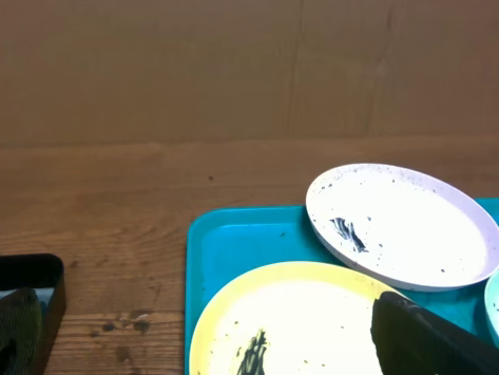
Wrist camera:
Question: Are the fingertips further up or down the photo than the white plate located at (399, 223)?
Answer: down

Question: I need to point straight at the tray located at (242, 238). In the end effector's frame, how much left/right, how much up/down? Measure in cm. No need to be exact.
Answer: right 4 cm, then down 14 cm

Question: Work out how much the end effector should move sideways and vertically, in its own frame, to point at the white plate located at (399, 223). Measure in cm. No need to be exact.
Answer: right 21 cm, then down 13 cm

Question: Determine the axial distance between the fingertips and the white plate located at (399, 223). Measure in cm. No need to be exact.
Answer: 25 cm

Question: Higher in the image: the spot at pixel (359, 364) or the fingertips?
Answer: the fingertips

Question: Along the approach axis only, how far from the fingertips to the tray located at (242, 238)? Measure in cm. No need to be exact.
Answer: 24 cm

